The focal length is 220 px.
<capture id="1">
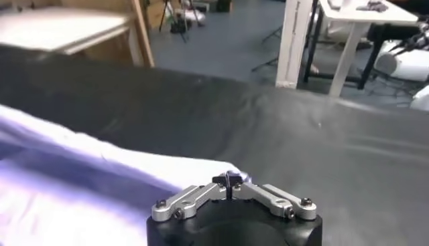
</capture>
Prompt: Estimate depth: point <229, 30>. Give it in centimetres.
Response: 369.2 centimeters.

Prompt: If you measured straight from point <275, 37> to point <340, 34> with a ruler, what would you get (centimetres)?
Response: 89.8 centimeters.

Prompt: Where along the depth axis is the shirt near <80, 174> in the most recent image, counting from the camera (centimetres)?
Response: 31.7 centimeters.

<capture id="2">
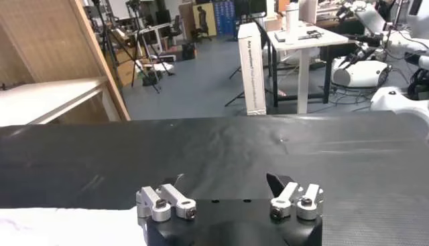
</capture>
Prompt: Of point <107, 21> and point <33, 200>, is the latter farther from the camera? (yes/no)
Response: No.

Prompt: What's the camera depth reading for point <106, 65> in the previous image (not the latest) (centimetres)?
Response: 63.3 centimeters.

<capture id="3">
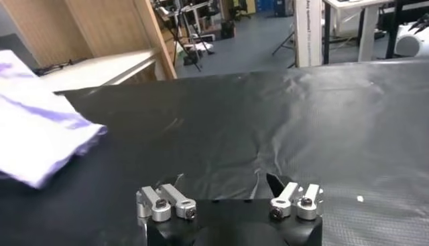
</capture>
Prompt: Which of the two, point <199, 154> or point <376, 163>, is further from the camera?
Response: Point <199, 154>.

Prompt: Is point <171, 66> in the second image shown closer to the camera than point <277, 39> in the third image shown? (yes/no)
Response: No.

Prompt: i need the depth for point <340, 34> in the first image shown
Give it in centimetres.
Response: 310.6 centimeters.

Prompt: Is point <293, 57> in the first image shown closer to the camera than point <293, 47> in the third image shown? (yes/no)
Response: Yes.

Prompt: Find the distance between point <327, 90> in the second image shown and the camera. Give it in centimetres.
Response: 214.3 centimeters.

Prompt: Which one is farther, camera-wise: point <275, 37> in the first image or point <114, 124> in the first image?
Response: Point <275, 37> in the first image.

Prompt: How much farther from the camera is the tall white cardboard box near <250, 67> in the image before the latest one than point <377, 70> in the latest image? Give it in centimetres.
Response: 74.4 centimeters.

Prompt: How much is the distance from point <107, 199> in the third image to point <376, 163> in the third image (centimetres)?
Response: 35.5 centimeters.

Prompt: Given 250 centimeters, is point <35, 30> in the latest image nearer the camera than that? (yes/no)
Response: Yes.

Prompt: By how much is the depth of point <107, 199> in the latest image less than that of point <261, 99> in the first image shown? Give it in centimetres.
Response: 16.0 centimeters.

